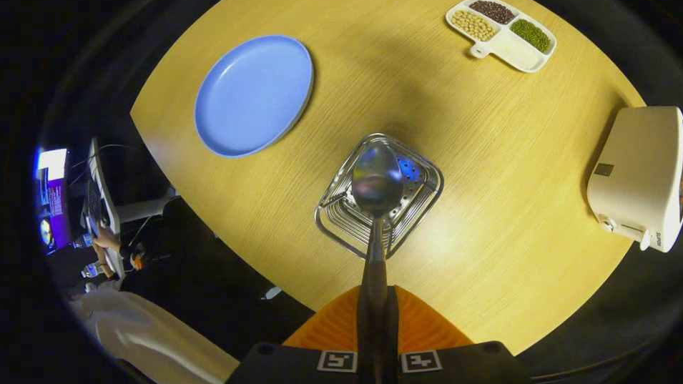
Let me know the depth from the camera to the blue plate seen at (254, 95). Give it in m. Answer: I'd estimate 0.296 m.
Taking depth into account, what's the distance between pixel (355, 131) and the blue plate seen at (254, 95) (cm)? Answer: That's roughly 16.6 cm.
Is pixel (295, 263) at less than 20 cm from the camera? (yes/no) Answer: no
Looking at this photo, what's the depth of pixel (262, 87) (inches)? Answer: I'd estimate 11.5 in.
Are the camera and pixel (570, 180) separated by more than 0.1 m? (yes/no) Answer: yes
